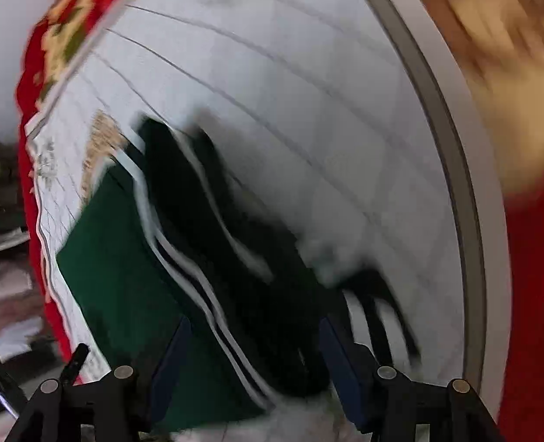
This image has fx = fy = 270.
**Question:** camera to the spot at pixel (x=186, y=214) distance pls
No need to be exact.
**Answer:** 27 cm.

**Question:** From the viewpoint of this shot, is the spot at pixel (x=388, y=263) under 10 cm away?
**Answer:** No.

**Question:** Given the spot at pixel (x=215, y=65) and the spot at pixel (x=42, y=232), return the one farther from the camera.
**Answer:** The spot at pixel (x=42, y=232).

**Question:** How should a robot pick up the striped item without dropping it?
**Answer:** Pinch a raised fold of the fabric firmly and lift it slowly.

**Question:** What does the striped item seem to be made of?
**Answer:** Soft fabric

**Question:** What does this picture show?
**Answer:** A dark green garment with white stripes lies bunched on a pale surface with a patterned red, brown and white area at the left, with dark gripper parts at the bottom edge.

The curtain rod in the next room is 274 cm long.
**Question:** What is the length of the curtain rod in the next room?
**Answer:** The curtain rod is 274 cm long.

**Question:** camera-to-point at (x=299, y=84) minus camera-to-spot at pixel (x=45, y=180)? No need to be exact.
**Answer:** -32 cm.

